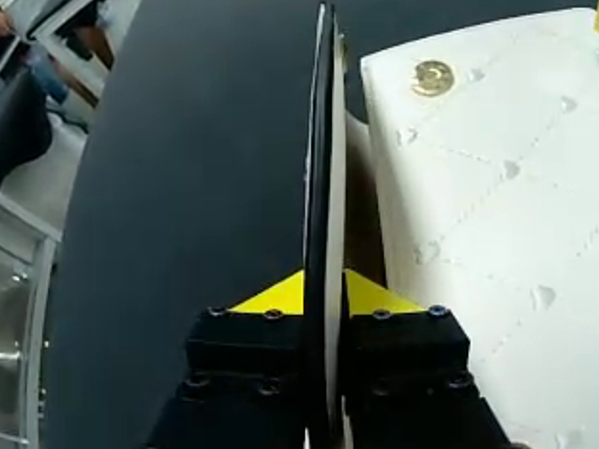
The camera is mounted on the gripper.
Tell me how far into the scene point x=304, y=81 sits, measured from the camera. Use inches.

11.9 inches.

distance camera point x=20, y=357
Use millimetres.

1383 millimetres.

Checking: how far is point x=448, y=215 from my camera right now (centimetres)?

13.6 centimetres.

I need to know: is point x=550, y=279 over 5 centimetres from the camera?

Yes.

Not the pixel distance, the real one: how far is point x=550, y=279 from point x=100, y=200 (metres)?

0.380 metres.

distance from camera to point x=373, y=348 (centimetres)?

8.0 centimetres.

